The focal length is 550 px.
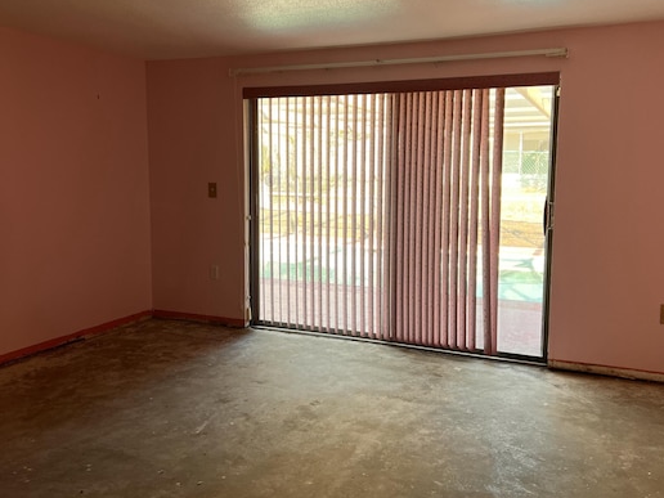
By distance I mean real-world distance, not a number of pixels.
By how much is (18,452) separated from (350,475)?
150 centimetres

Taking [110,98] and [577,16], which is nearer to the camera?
[577,16]

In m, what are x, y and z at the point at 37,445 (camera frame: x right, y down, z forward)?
(-1.35, 0.90, 2.58)

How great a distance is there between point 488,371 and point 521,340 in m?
0.81

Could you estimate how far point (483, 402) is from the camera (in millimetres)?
3058

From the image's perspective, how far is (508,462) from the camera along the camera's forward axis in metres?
2.44

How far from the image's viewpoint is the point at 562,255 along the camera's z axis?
348 centimetres

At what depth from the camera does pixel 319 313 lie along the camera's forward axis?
4249 mm

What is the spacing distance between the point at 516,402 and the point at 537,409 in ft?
0.41

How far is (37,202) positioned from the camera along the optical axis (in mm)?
3763

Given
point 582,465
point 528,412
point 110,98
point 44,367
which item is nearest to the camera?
point 582,465

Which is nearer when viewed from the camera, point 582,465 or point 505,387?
point 582,465

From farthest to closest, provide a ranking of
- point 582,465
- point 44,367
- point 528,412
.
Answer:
point 44,367 → point 528,412 → point 582,465

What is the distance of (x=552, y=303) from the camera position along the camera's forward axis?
3539 millimetres

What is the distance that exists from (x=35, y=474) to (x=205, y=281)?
2.34m

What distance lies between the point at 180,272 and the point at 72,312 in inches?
35.3

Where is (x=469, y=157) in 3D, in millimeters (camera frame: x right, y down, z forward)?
(909, -607, 3629)

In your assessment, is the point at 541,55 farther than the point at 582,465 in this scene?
Yes

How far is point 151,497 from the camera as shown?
2192mm

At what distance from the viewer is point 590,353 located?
3.48 meters

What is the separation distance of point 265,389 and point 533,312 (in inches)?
114

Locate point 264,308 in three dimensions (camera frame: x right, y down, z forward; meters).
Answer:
(-0.55, 0.48, 4.52)

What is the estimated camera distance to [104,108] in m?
4.23
